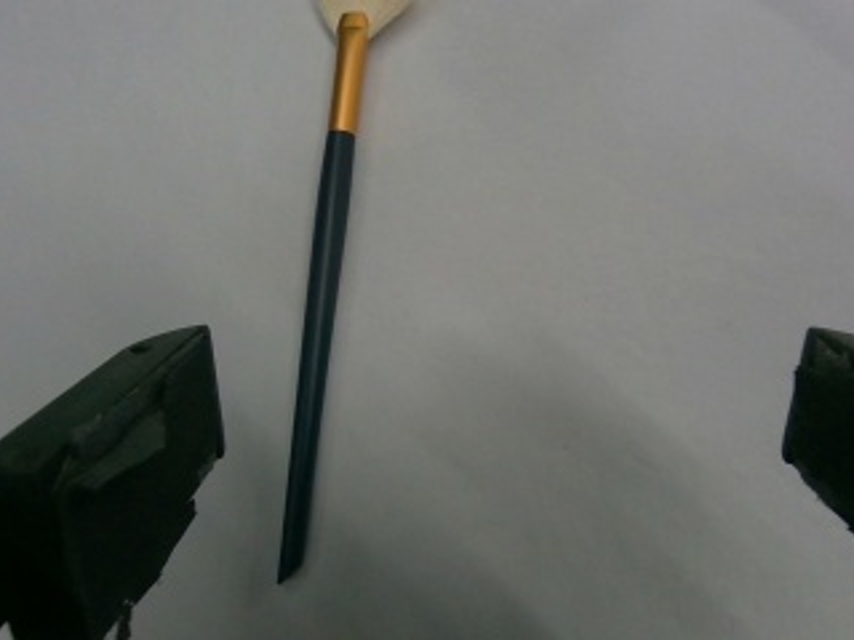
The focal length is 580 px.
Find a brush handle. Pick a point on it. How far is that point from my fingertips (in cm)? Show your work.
Where the fingertips would meet: pixel (490, 353), depth ≈ 11.2 cm
Brush handle: pixel (329, 233), depth ≈ 14.5 cm
Ahead = object depth - fingertip depth = 14.5 - 11.2 = 3.3 cm
Right of the fingertips ≈ -3.8 cm
Down from the fingertips ≈ -2.8 cm
Straight-line distance = √(ahead² + right² + down²) = √(3.3² + (-3.8)² + (-2.8)²) = 5.8 cm
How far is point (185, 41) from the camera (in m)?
0.16
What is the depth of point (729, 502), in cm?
13.6
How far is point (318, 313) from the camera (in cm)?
14.2
